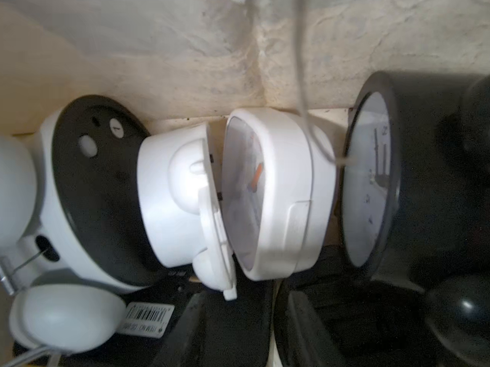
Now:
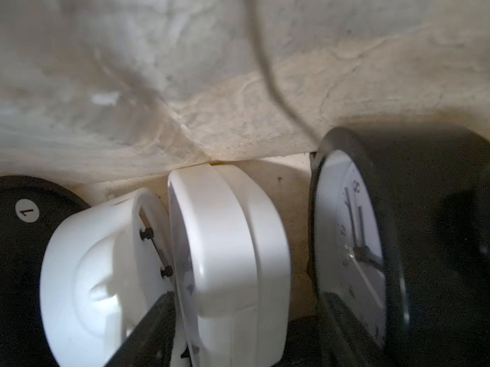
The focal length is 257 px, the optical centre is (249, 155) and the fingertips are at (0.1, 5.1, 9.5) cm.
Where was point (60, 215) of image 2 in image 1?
[136, 139]
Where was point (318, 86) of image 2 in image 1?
[374, 32]
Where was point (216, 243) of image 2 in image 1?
[283, 151]
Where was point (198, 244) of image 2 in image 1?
[270, 149]
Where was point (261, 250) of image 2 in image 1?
[315, 162]
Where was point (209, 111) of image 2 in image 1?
[285, 40]
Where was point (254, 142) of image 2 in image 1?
[309, 82]
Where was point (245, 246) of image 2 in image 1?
[305, 155]
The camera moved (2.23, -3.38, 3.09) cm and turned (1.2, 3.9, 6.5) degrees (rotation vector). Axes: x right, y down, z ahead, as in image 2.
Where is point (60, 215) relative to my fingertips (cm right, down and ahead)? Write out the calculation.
In image 1: (136, 139)
Lens distortion: small
Without the rotation = (136, 139) rotated by (-1.2, -3.9, -6.5) degrees = (114, 158)
Disparity in y = 158 - 215 = -57 px
Pixels from centre = 158 - 155 = 3 px
Depth = (focal length * move down - pixels from centre * move ahead) / disparity = (257 * (-3.38) - 3 * 3.09) / (-57) = (-868.66 - 9.27) / (-57) = -877.93 / (-57) = 15.4 cm
Right of the camera ≈ -11.3 cm
Down from the camera ≈ 3.3 cm
Offset = (right, down, depth) - fingertips = (-11.3, 3.3, 15.4) - (0.1, 5.1, 9.5) = (-11.4, -1.8, 5.9) cm
If I closed now, would that point be between the fingertips? no
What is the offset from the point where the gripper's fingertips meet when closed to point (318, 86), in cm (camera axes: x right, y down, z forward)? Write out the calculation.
In image 1: (374, 32)
Lens distortion: small, but non-square pixels can throw off triangulation
Estimated depth ≈ 9.1 cm
Right of the camera = (x - centre x) * depth / focal length = (318 - 249) * 9.1 / 257 = 2.4 cm
Down from the camera = (y - centre y) * depth / focal length = (86 - 155) * 9.1 / 257 = -2.4 cm
Offset = (right, down, depth) - fingertips = (2.4, -2.4, 9.1) - (0.1, 5.1, 9.5) = (2.3, -7.5, -0.4) cm
If I closed now, would that point be between the fingertips? no
